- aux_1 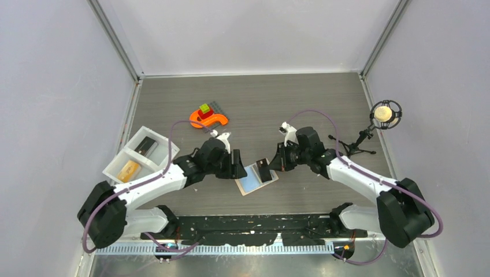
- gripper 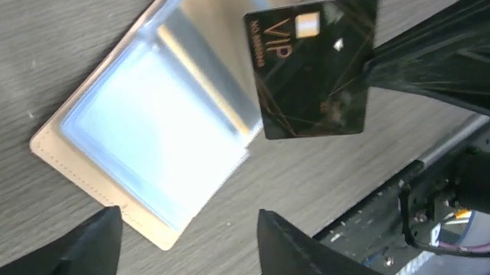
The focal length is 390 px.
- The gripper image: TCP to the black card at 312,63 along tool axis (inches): 3
